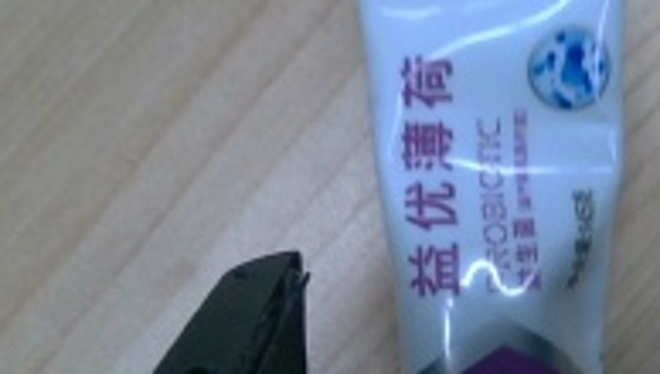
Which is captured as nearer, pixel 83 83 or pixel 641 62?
pixel 641 62

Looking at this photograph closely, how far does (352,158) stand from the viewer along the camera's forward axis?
13.9 centimetres

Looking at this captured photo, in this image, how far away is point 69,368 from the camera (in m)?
0.149

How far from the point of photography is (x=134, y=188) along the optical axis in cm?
14.8

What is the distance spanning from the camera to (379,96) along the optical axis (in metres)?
0.122

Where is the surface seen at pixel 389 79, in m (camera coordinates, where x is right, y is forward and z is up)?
(0.010, 0.122, 0.017)

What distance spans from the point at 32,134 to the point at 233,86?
0.042 m

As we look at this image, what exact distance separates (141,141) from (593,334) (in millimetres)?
91

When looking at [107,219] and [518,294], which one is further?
[107,219]

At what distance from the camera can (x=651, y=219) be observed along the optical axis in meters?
0.126

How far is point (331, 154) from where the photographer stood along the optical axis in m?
0.140

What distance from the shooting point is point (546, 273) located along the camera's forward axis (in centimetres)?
11.1

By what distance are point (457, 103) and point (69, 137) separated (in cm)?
7.8

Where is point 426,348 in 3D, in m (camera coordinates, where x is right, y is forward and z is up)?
(0.015, 0.111, -0.025)

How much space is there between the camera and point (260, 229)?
0.142 metres

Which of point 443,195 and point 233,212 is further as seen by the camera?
point 233,212

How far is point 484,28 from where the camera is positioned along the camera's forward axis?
0.119 m

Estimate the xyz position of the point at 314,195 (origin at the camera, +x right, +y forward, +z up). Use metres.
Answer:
(-0.003, 0.140, -0.002)

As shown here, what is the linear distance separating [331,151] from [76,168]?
51 mm

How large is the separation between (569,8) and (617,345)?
0.059 metres

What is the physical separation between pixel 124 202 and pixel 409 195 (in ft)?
0.200
